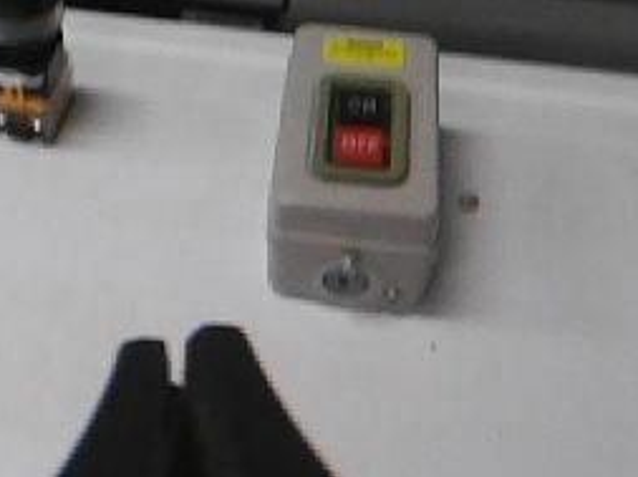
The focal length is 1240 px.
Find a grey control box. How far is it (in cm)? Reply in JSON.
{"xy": [356, 195], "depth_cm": 42.3}
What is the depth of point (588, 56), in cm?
55.8
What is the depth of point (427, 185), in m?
0.426
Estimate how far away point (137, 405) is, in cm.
9.6
